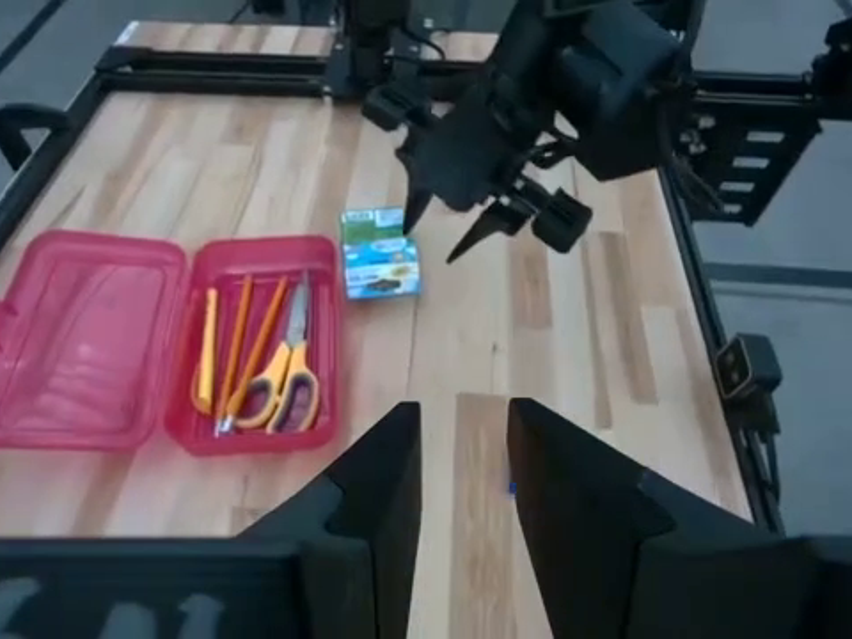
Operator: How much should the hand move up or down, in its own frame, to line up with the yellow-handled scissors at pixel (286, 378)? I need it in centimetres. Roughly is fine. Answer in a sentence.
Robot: The up/down move of the end effector in its own frame that lines it up with the yellow-handled scissors at pixel (286, 378) is 16 centimetres down.
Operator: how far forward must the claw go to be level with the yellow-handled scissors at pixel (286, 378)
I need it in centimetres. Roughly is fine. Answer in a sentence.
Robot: The yellow-handled scissors at pixel (286, 378) lies ahead of the gripper tips, along the gripper axis, by 36 centimetres.
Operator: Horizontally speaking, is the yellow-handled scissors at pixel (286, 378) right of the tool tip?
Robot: no
